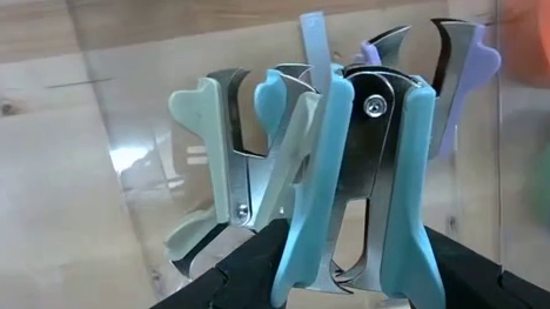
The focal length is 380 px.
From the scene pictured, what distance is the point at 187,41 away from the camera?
157 mm

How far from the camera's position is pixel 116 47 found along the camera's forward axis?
6.21 inches

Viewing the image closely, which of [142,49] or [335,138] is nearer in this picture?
[335,138]

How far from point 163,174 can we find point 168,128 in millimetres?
20

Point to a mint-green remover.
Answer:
[215, 139]

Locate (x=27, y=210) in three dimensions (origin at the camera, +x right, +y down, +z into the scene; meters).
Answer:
(-0.107, 0.025, 0.173)

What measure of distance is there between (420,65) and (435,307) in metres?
0.110

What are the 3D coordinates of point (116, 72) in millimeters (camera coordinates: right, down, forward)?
(-62, -33, 160)

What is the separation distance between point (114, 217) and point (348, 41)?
0.126 metres

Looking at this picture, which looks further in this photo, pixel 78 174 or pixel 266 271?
pixel 78 174

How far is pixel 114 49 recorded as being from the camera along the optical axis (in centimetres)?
15.8

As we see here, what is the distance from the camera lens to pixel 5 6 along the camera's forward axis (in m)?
0.155

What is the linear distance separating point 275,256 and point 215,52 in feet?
0.333

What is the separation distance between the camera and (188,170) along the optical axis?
0.168 metres

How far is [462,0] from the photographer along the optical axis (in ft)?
0.496

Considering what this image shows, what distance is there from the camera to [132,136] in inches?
6.51

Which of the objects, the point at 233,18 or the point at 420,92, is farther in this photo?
the point at 233,18

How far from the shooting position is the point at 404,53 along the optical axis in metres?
0.155

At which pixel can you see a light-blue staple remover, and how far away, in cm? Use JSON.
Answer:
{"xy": [342, 199], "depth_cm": 8.1}
